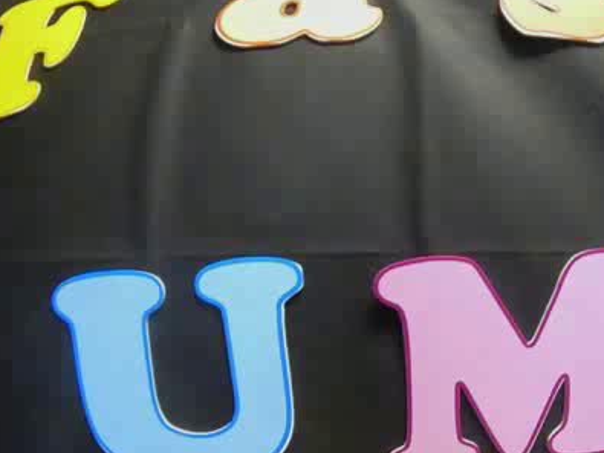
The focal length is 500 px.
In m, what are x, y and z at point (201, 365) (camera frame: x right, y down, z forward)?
(-0.124, 0.179, 0.547)

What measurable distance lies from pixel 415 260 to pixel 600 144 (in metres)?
0.313

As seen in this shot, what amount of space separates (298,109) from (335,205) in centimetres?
15.4

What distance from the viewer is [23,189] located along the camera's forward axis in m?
0.635

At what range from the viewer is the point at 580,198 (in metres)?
0.540

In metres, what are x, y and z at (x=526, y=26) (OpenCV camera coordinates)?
(0.305, -0.350, 0.614)

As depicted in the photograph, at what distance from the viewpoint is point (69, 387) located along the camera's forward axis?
56.7 centimetres

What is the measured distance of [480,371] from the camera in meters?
0.509

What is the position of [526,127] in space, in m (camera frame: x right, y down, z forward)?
(0.278, -0.154, 0.570)

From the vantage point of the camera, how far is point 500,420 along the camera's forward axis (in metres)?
0.493

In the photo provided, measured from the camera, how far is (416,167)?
0.572 m

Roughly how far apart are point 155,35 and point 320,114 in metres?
0.309

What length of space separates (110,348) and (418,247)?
1.309 ft

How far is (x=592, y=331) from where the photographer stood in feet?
1.641

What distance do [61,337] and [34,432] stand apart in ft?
0.560

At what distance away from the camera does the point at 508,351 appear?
20.05 inches

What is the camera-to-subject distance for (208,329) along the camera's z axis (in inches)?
21.84

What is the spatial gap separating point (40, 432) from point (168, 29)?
67.0 cm
